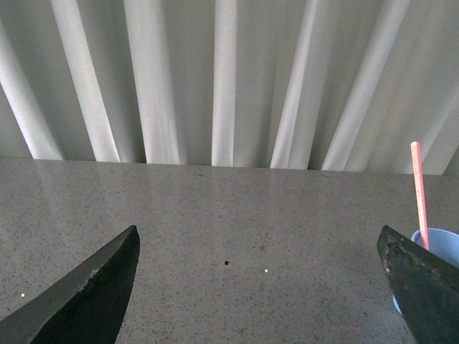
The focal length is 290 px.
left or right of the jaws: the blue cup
Right for the blue cup.
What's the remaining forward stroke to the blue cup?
7.2 inches more.
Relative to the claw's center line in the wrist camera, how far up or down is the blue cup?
Move 6.9 inches down.
